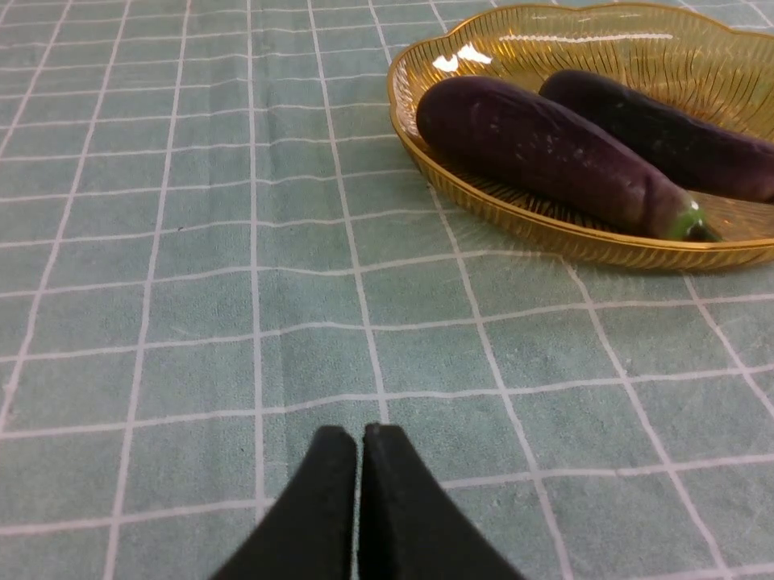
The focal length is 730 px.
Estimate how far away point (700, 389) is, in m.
0.274
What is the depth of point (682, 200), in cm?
31.5
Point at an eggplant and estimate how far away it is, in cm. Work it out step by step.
Pixel: (511, 135)
Endpoints: (420, 100), (700, 207)
Span in pixels = √((700 - 420)² + (207 - 100)²) = 300 px
Real span ≈ 14.3 cm
Distance from the camera = focal length × real span / span in pixels = 730 × 14.3 / 300 = 34.8 cm
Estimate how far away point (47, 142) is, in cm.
41.8
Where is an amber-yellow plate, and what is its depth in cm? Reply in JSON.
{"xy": [758, 83], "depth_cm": 41.7}
